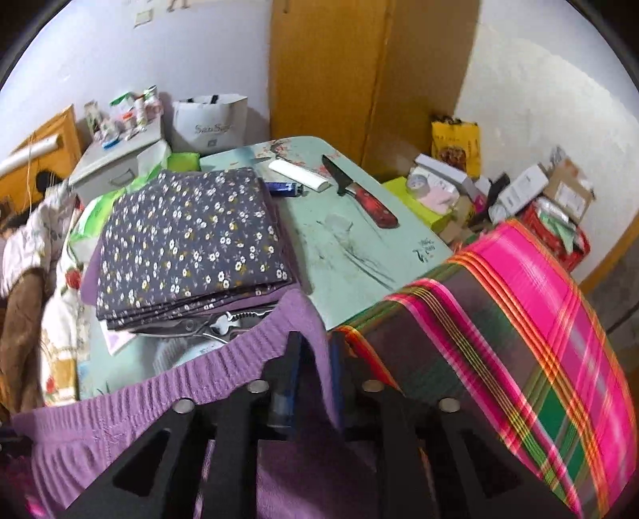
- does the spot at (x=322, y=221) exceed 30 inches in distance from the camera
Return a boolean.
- false
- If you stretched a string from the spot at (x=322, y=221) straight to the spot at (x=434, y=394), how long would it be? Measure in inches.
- ~12.2 inches
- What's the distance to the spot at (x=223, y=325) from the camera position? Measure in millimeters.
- ~264 millimeters
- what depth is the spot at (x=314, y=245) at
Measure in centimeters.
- ~35.1 centimeters
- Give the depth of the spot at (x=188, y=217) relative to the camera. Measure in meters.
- ~0.259 meters
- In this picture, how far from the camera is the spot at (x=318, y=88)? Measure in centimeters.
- ~71.8 centimeters
